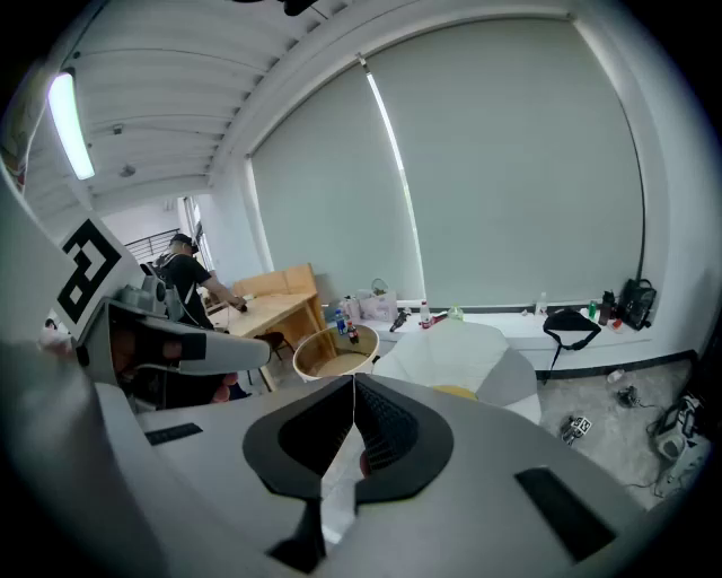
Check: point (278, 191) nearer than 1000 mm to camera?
No.
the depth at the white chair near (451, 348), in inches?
34.4 in.
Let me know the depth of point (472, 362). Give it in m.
0.793 m.
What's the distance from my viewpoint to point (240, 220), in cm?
205.8 cm.
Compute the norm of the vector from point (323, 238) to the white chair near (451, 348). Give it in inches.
55.2 in.
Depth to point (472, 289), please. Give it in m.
1.029 m.
